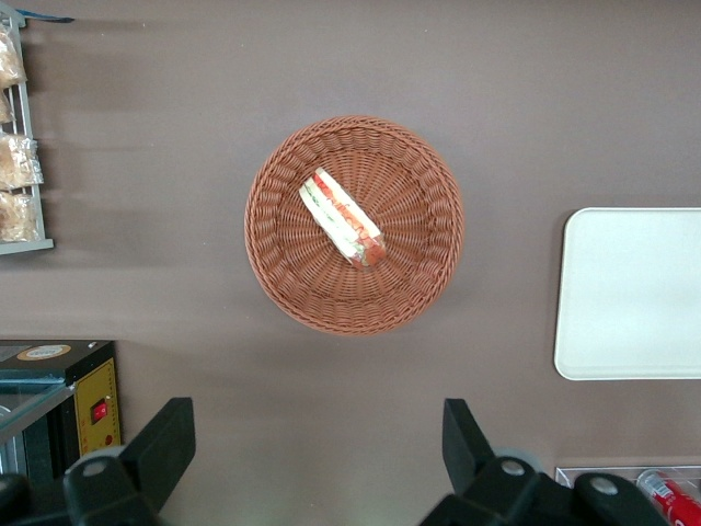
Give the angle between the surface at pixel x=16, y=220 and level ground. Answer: 14°
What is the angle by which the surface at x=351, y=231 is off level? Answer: 30°
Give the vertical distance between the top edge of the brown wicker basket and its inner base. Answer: 5 cm
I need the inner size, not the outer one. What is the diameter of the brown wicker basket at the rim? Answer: 27 cm
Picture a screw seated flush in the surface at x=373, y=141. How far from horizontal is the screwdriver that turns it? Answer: 32°
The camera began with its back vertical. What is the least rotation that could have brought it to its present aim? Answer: 82°
